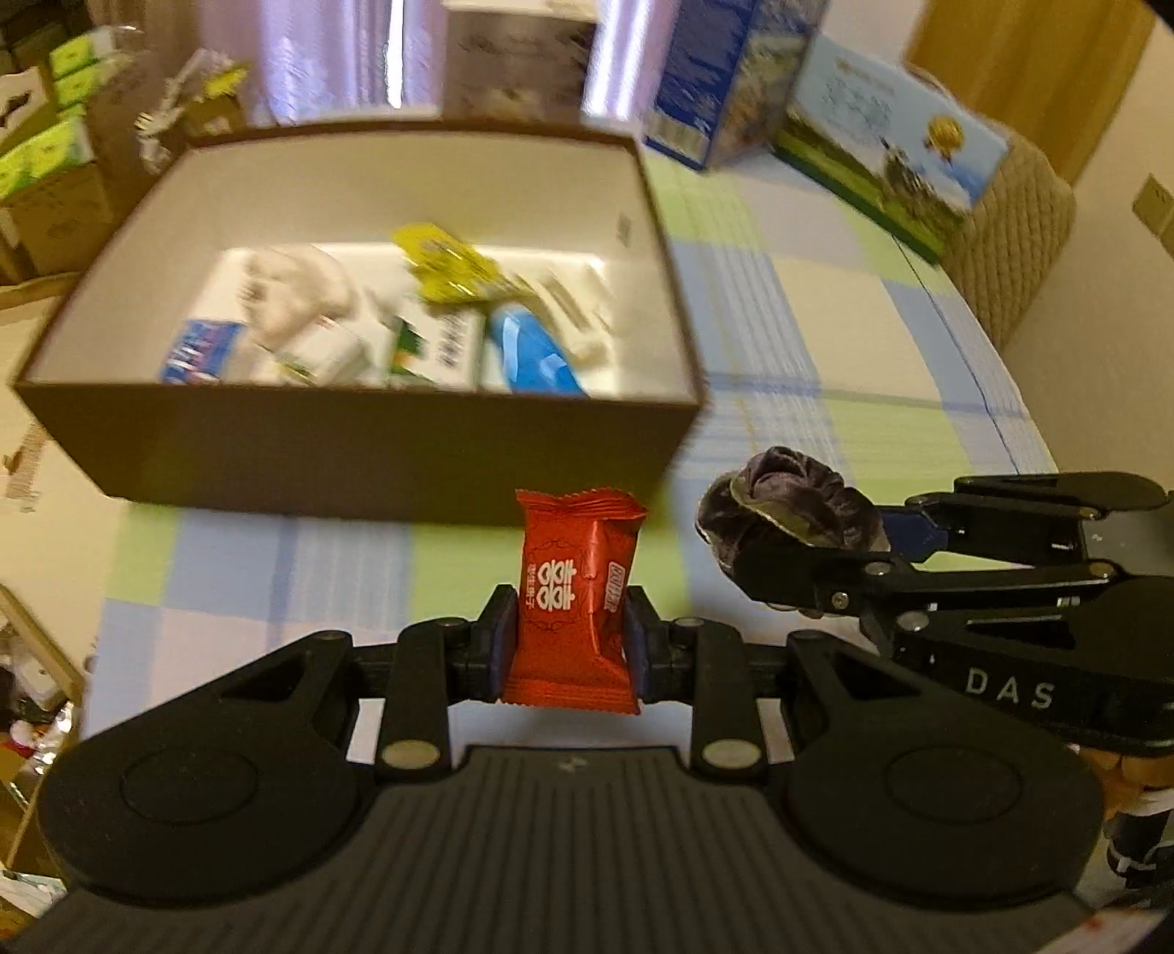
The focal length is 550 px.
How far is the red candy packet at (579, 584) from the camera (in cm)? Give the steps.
Actual span ≈ 5.3 cm
Endpoints: (570, 709), (587, 491)
Apparent span = sqrt((587 - 570)^2 + (709 - 491)^2) = 219 px
Depth = focal length * actual span / apparent span = 550 * 5.3 / 219 = 13.3 cm
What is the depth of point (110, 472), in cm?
21.2
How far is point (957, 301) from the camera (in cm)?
49.5
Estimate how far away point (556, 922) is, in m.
0.036
